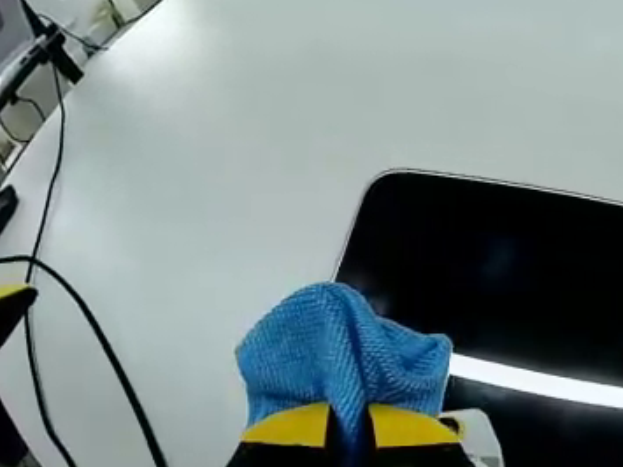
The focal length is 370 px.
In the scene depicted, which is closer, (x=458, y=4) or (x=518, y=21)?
(x=518, y=21)

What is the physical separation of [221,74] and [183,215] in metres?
0.163

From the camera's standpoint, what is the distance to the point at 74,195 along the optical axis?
30.8 cm

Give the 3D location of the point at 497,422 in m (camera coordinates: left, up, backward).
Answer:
(-0.068, -0.069, -0.110)

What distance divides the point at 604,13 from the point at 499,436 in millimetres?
373

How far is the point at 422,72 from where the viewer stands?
23.1 centimetres

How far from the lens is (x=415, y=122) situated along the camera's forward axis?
0.207m

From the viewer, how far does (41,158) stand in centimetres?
41.7

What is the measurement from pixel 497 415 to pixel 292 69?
0.276 metres

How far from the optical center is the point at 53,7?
9.103 feet

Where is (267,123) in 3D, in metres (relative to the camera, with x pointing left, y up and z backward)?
(0.031, 0.077, -0.250)

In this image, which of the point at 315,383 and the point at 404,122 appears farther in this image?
the point at 404,122

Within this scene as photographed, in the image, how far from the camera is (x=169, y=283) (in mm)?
204

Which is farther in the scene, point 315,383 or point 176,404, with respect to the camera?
point 176,404

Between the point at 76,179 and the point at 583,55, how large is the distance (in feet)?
1.543

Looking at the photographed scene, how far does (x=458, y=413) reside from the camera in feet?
0.368

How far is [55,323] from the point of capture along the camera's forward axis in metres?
0.225
